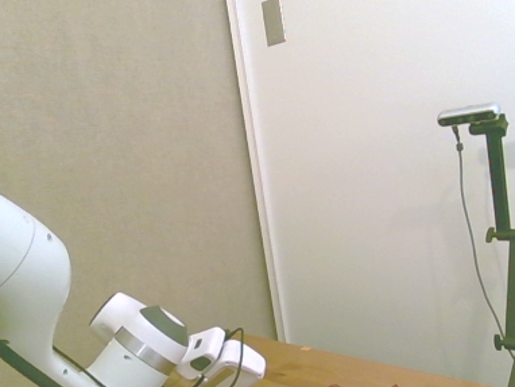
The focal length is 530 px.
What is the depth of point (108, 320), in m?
0.766
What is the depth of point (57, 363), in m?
0.632
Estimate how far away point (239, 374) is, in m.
0.837
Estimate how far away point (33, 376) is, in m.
0.612
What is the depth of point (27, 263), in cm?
53.5
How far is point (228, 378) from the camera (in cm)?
84.5
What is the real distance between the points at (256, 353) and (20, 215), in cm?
41.8
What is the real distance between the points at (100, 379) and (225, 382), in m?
0.211
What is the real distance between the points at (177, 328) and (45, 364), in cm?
17.6
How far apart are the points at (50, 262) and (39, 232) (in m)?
0.032
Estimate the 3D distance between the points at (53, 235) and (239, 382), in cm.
38.6
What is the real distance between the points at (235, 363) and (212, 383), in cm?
7.2
